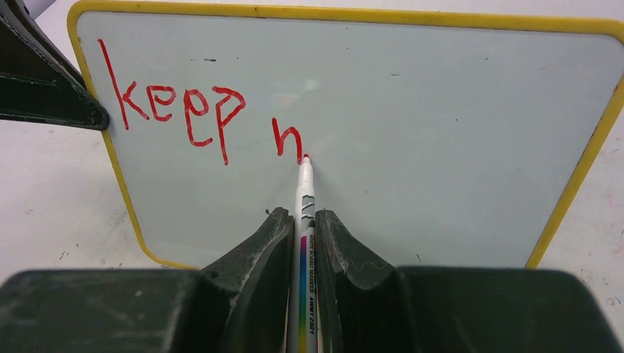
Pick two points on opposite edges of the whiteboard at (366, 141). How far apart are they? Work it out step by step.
Physical size: about 29.4 cm
Opposite edges: (105, 132), (598, 149)
Apparent size = sqrt((598 - 105)^2 + (149 - 132)^2) = 493 px
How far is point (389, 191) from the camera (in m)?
0.196
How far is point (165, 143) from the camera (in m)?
0.220
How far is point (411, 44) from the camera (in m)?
0.151
